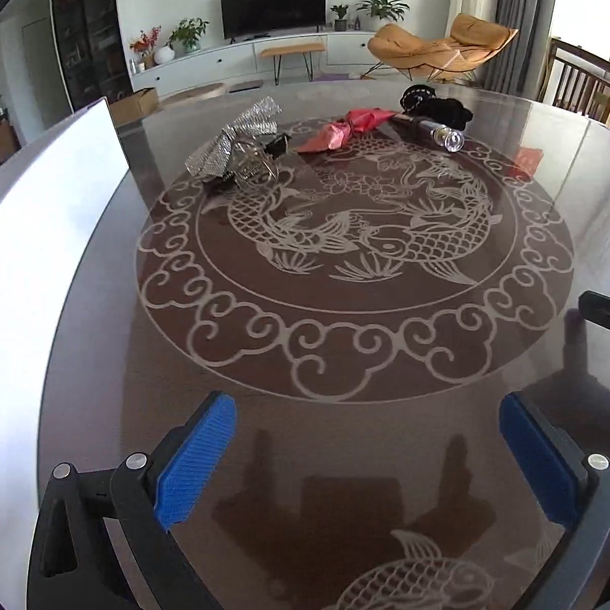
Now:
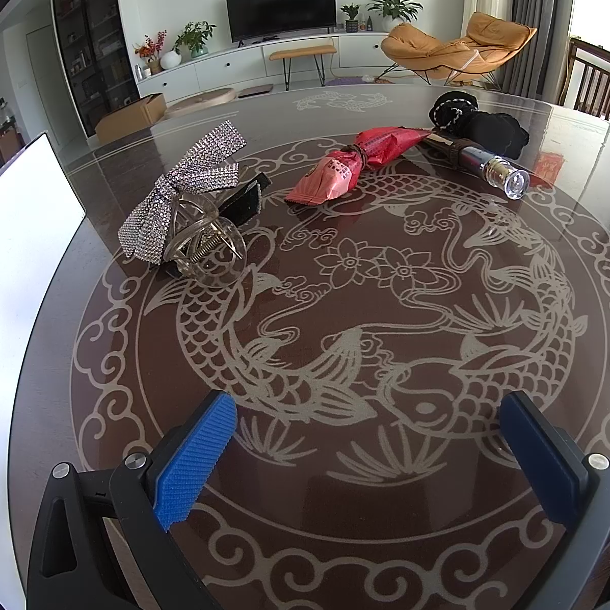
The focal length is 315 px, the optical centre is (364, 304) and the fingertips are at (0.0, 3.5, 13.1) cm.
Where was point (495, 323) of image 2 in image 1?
[433, 212]
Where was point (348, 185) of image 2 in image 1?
[341, 142]
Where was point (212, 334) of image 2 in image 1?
[254, 217]
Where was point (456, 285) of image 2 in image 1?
[409, 194]
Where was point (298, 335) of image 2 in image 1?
[311, 214]
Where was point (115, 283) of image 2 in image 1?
[172, 201]
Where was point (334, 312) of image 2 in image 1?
[333, 204]
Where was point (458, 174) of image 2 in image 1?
[417, 140]
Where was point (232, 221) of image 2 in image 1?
[271, 155]
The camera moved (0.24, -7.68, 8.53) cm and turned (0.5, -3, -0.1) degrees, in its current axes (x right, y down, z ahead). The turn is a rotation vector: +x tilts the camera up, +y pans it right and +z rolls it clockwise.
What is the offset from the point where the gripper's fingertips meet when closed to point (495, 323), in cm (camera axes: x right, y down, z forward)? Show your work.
Match in image 1: (433, 212)
Lens distortion: too large to triangulate
Depth ≈ 13.8 cm
Right of the camera ≈ 6.1 cm
Down from the camera ≈ 0.9 cm
From the fingertips = (right, down, depth) - fingertips = (6.1, 0.9, 13.8) - (0.0, 3.5, 13.1) = (6.1, -2.6, 0.7) cm
Between the fingers? no
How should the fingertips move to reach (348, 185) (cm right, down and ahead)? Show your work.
Match in image 1: (341, 142)
Lens distortion: too large to triangulate
Depth ≈ 17.9 cm
Right of the camera ≈ -1.0 cm
Down from the camera ≈ -7.2 cm
From the fingertips = (right, down, depth) - fingertips = (-1.0, -7.2, 17.9) - (0.0, 3.5, 13.1) = (-1.0, -10.7, 4.8) cm
Between the fingers? no
